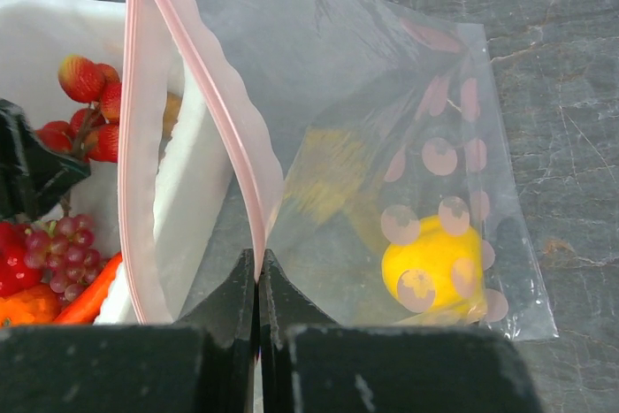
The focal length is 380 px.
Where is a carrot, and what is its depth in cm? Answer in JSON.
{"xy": [80, 313], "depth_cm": 34.5}
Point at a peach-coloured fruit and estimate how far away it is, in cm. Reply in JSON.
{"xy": [80, 74], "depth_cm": 35.8}
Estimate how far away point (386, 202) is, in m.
0.337
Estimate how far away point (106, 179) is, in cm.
41.6
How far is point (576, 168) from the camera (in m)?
0.306
